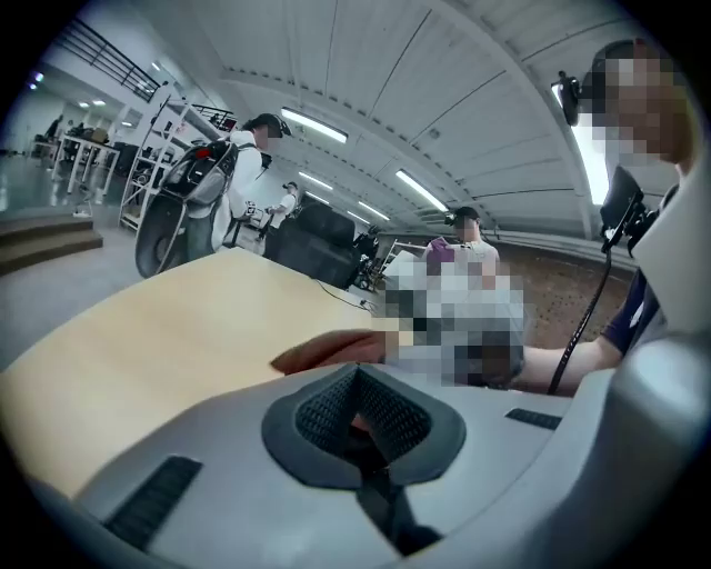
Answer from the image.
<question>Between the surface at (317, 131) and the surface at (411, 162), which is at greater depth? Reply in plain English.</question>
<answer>The surface at (317, 131) is the farther one.</answer>
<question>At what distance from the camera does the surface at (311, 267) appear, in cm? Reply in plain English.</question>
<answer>That's 97 cm.</answer>
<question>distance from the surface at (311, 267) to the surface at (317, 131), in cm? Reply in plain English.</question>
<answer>~367 cm</answer>
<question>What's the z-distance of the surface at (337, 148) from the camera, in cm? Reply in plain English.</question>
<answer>About 327 cm from the camera.</answer>
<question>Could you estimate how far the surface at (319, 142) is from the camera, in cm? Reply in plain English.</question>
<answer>Estimated at 326 cm.</answer>
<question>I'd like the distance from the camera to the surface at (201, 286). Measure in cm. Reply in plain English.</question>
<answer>The depth is 34 cm.</answer>
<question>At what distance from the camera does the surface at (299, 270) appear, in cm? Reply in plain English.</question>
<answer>Maybe 95 cm.</answer>
